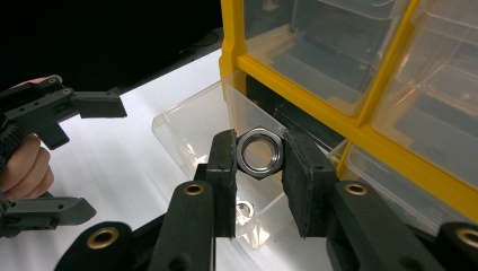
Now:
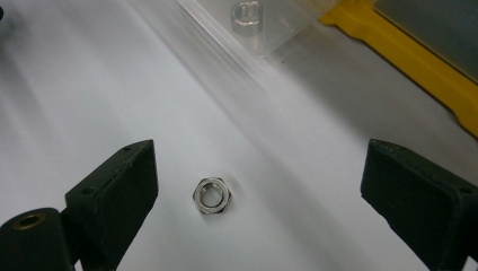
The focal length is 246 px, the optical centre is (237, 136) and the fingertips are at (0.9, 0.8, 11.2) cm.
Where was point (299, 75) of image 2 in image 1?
[290, 255]
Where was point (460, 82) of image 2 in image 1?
out of view
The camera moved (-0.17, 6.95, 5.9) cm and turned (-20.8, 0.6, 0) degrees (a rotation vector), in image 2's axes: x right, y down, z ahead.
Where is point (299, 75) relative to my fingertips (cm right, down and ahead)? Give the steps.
In image 1: (290, 255)
Lens distortion: small
With the camera's turn undone = (290, 255) rotated by (20.8, -0.6, 0) degrees = (282, 157)
Parallax in y = 157 - 75 = 82 px
Pixels from centre = 157 - 136 = 21 px
Depth = (focal length * move down - pixels from centre * move ahead) / parallax = (246 * 6.95 - 21 * 5.9) / 82 = (1709.7 - 123.9) / 82 = 1585.8 / 82 = 19.3 cm
Right of the camera = (x - centre x) * depth / focal length = (299 - 237) * 19.3 / 246 = 4.9 cm
Down from the camera = (y - centre y) * depth / focal length = (75 - 136) * 19.3 / 246 = -4.8 cm
Offset = (right, down, depth) - fingertips = (4.9, -4.8, 19.3) - (0.9, 0.8, 11.2) = (4.0, -5.6, 8.1) cm
Would the fingertips close on that exact spot? no
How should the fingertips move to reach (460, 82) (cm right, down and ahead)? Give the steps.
In image 1: out of view, so can't triangulate
Estimated depth ≈ 15.0 cm
Right of the camera = (x - centre x) * depth / focal length = (460 - 237) * 15.0 / 246 = 13.6 cm
Down from the camera = (y - centre y) * depth / focal length = (82 - 136) * 15.0 / 246 = -3.3 cm
Offset = (right, down, depth) - fingertips = (13.6, -3.3, 15.0) - (0.9, 0.8, 11.2) = (12.7, -4.1, 3.8) cm
Would the fingertips close on that exact spot? no
